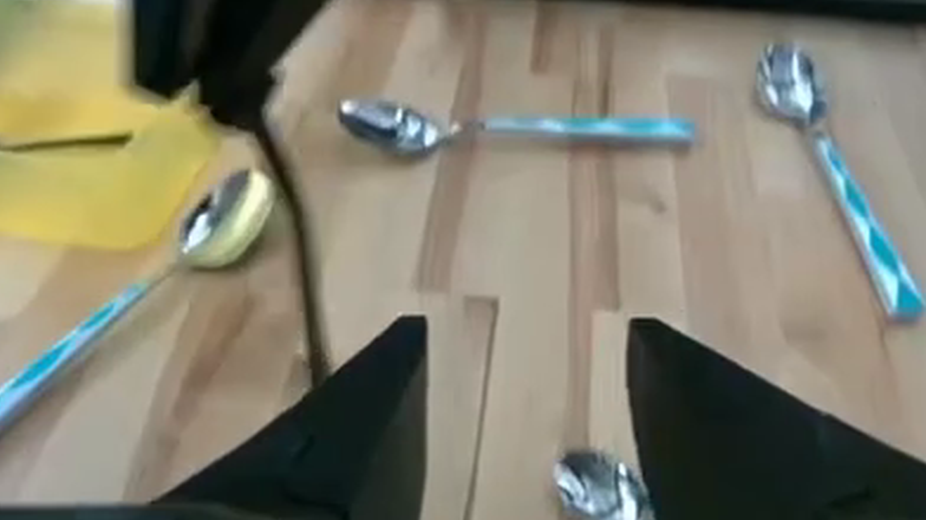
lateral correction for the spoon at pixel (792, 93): right
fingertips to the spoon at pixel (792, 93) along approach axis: 35.8 centimetres
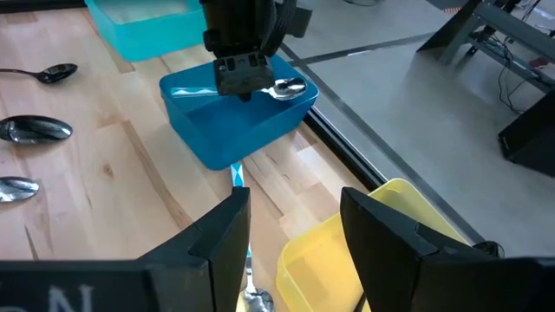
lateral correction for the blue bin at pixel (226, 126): left
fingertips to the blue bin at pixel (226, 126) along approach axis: 29.4 centimetres
